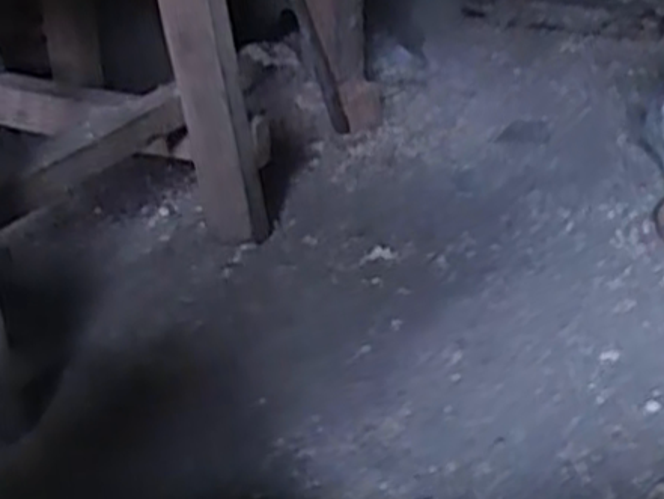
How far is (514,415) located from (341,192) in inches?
20.03

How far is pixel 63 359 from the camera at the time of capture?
101.8cm

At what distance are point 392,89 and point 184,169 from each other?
1.593 ft

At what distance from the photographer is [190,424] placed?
0.922 meters

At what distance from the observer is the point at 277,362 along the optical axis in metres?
1.005

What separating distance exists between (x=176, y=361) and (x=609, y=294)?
450mm

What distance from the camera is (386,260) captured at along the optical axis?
1.185 m

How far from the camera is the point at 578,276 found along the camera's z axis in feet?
3.743

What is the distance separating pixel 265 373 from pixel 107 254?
382 mm

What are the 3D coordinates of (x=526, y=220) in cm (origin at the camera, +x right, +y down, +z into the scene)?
(23.9, -3.5, 128.8)

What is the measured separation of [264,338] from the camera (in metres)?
1.056

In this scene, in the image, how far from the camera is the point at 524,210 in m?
1.315

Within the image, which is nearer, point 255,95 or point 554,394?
point 554,394

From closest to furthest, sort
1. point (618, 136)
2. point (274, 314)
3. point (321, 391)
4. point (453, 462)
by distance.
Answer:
1. point (453, 462)
2. point (321, 391)
3. point (274, 314)
4. point (618, 136)

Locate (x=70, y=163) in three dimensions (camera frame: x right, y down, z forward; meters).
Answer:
(-0.249, -0.081, 1.026)

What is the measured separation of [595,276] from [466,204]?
24.2 cm

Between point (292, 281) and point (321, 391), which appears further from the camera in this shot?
point (292, 281)

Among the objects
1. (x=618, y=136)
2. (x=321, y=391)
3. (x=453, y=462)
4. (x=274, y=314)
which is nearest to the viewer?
(x=453, y=462)

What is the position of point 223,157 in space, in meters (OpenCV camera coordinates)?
(-0.124, -0.105, 1.227)

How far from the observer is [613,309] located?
1069 millimetres

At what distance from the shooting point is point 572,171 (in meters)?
1.427

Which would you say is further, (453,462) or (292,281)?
(292,281)

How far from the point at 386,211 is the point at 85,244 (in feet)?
1.225
